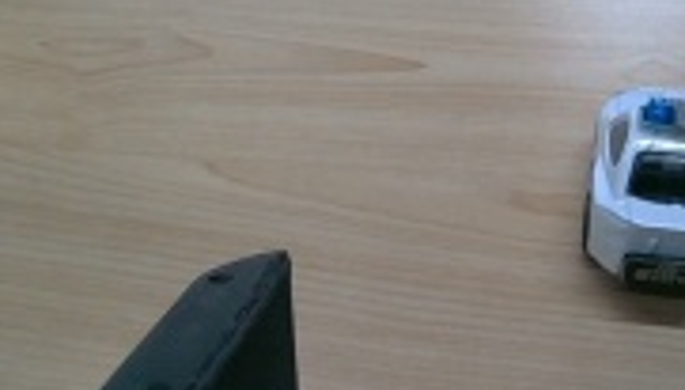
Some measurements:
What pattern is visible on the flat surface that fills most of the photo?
The surface has a light brown wood grain pattern.
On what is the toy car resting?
The toy car is resting on a wooden or wood-patterned surface.
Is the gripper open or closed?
It cannot be determined whether the gripper is open or closed, because only one dark, finger-like part is visible.
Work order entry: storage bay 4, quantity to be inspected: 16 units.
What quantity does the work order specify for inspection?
The work order specifies 16 units for inspection.
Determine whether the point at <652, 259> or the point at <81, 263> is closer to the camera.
The point at <652, 259>.
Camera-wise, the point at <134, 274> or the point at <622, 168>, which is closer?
The point at <622, 168>.
